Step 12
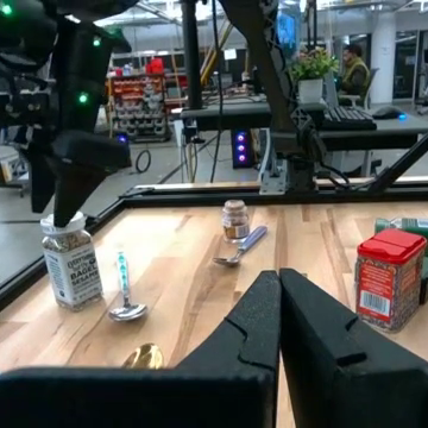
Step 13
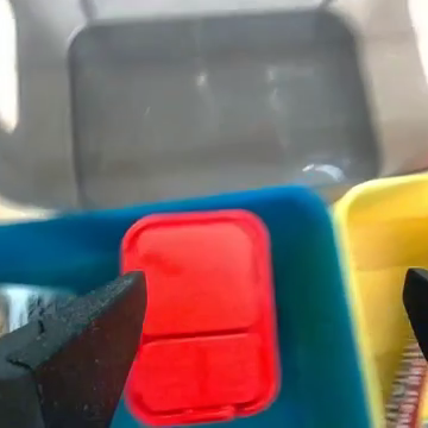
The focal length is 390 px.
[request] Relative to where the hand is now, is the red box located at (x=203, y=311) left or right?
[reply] Left
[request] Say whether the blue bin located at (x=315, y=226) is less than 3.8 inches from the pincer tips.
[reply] Yep
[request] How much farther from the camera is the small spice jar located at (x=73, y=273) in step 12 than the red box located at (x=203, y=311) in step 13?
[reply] 12.0 inches
